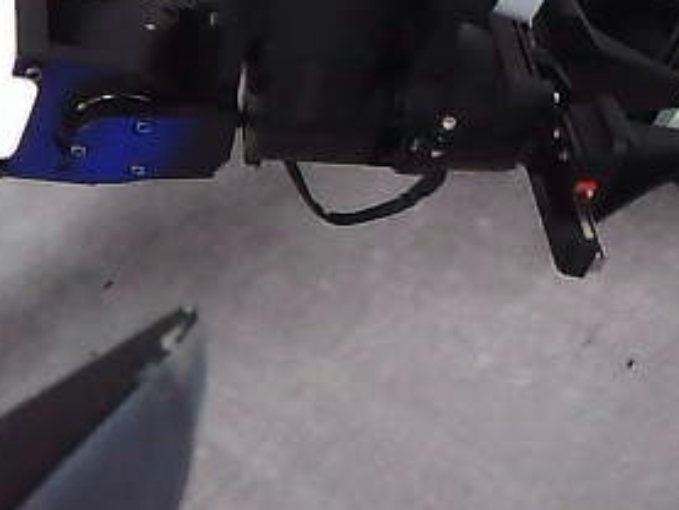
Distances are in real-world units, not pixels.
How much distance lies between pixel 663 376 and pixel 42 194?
388 millimetres

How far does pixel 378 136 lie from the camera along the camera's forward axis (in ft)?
1.38

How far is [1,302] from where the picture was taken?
2.207 ft

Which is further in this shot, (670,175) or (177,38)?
(670,175)

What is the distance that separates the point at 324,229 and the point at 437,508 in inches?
6.89

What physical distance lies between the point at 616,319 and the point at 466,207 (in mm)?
109

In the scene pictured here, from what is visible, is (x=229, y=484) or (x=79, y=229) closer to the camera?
(x=229, y=484)

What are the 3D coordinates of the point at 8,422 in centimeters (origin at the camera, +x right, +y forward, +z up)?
(-2.8, 10.3, -1.4)

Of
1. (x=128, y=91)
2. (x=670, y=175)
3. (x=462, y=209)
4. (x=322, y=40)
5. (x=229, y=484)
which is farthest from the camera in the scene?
(x=462, y=209)

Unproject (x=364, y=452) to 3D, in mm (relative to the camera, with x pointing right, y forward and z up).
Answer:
(13, 575, -99)

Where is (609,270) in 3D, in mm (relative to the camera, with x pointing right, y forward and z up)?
(145, 590, -10)

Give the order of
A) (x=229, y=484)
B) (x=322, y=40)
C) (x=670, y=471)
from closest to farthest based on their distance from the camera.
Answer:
(x=322, y=40) < (x=670, y=471) < (x=229, y=484)

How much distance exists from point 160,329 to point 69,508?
3.0 cm

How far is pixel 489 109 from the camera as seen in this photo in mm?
401

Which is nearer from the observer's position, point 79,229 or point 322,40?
point 322,40

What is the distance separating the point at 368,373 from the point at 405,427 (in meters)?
0.04

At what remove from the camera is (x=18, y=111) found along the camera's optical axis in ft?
1.30

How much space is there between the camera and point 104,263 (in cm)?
66.9

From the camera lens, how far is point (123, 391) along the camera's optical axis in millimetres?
108

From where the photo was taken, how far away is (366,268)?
24.64 inches

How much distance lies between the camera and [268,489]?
0.58m

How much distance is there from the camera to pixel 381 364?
0.59 metres

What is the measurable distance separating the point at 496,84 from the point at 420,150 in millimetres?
39
